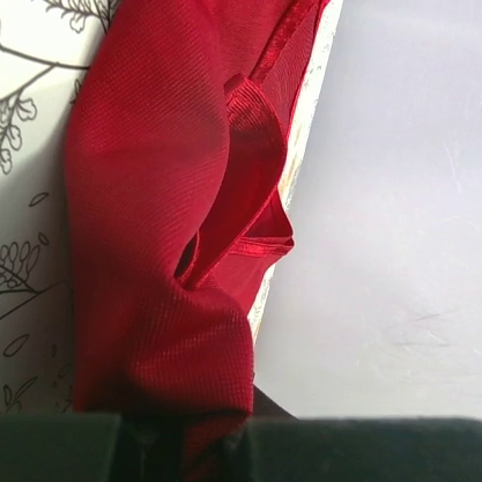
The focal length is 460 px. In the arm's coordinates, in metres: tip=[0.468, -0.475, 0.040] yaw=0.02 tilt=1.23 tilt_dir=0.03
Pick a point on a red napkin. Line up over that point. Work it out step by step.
Red napkin: at (176, 145)
Where the gripper would land: (150, 322)
Gap right in the image ≈ -0.010 m, after correcting for the viewing angle (in raw pixels, the point is right of the landing spot)
Gap up in the image ≈ 0.078 m
Image right, in the arm's axes = (cos(yaw), sin(yaw)) = (cos(0.02), sin(0.02)) = (1.000, 0.020)
Image up, in the arm's axes = (-sin(yaw), cos(yaw)) = (-0.020, 1.000)
Move = gap right · image right + gap up · image up = -0.010 · (1.000, 0.020) + 0.078 · (-0.020, 1.000) = (-0.012, 0.078) m
Goal = tip + move = (0.468, -0.475) + (-0.012, 0.078) = (0.456, -0.397) m
Distance to move = √((-0.012)² + 0.078²) = 0.079 m
Lined up before the move (within 0.02 m)? 0.079 ≥ 0.02, so no
